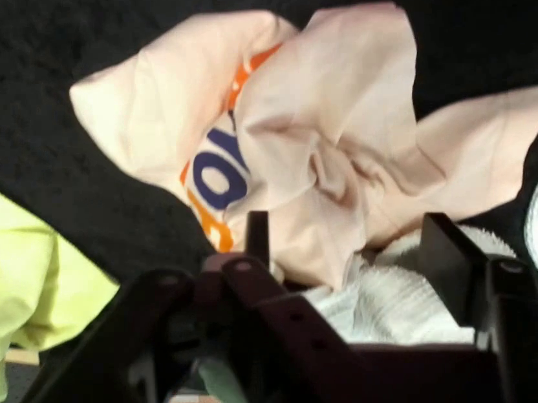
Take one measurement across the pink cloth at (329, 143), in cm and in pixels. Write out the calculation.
True size ~ 17.7 cm
Edge pixels: (262, 12), (382, 245)
Apparent size = sqrt((382 - 262)**2 + (245 - 12)**2) = 262 px
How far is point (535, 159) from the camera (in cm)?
32.9
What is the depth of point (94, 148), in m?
0.355
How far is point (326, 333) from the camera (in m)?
0.091
